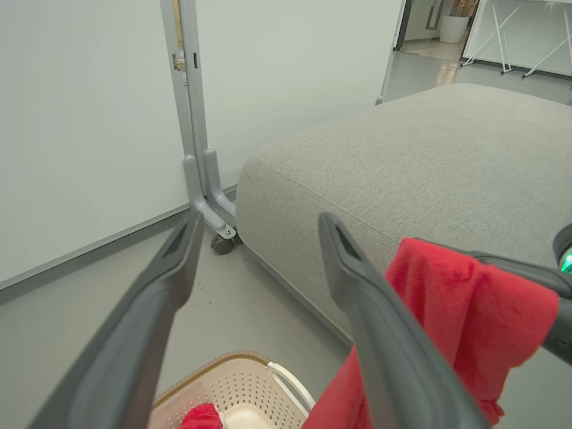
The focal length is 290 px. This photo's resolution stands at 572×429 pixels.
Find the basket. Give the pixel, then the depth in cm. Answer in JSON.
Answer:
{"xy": [233, 381], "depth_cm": 48.8}

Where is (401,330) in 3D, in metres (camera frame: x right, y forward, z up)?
(0.024, 0.065, -0.025)

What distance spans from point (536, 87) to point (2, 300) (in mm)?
3705

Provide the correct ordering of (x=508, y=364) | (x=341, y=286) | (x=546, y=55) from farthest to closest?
(x=546, y=55) > (x=508, y=364) > (x=341, y=286)

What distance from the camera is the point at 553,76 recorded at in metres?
2.809

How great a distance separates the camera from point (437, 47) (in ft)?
12.889

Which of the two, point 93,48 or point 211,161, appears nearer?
point 93,48

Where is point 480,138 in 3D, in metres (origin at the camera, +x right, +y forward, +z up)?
(0.417, 0.662, 0.164)

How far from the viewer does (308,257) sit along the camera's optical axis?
537 mm

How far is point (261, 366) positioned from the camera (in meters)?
0.461

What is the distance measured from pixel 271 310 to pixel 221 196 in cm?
39.3

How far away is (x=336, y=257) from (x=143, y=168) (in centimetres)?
76.1

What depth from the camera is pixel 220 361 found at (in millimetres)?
455

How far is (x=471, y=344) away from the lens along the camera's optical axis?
0.141 metres

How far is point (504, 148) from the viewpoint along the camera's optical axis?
634 millimetres

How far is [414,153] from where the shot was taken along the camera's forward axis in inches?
22.99

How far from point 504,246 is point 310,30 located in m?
0.820

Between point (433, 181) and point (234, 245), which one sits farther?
point (234, 245)
